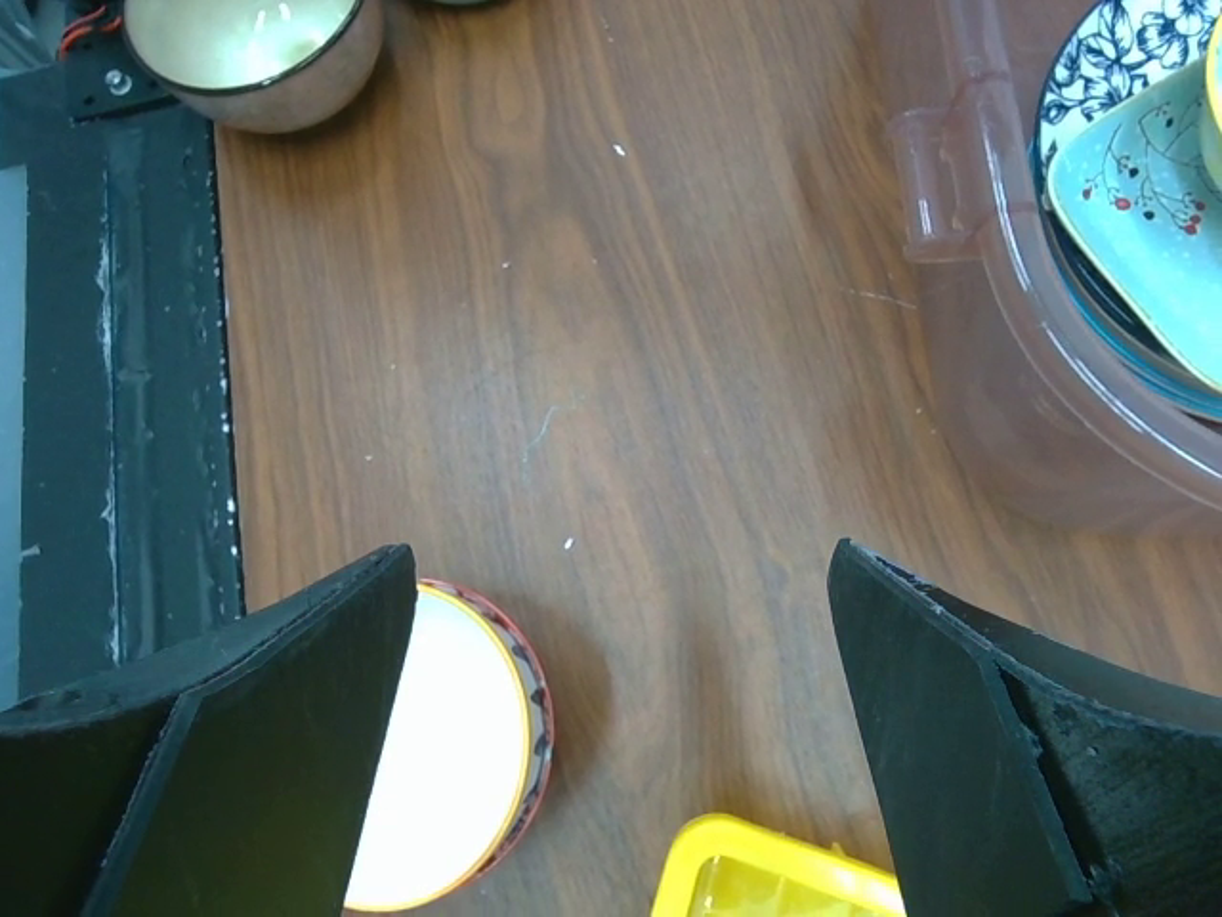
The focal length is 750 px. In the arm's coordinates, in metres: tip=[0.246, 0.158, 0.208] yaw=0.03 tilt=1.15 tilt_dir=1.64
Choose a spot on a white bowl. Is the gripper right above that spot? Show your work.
White bowl: at (449, 757)
Where the gripper would land: (663, 625)
Error right in the image ≈ -0.070 m
Error up in the image ≈ -0.050 m
Image right, in the arm's axes = (cos(yaw), sin(yaw)) = (cos(0.03), sin(0.03)) = (1.000, 0.030)
Image up, in the arm's axes = (-sin(yaw), cos(yaw)) = (-0.030, 1.000)
Move = error right × image right + error up × image up = -0.070 × (1.000, 0.030) + (-0.050) × (-0.030, 1.000) = (-0.069, -0.052) m
New position = tip + move = (0.246, 0.158) + (-0.069, -0.052) = (0.177, 0.106) m
Length of the move = √((-0.069)² + (-0.052)²) = 0.086 m
Lined up (within 0.02 m)? 0.086 ≥ 0.02, so no
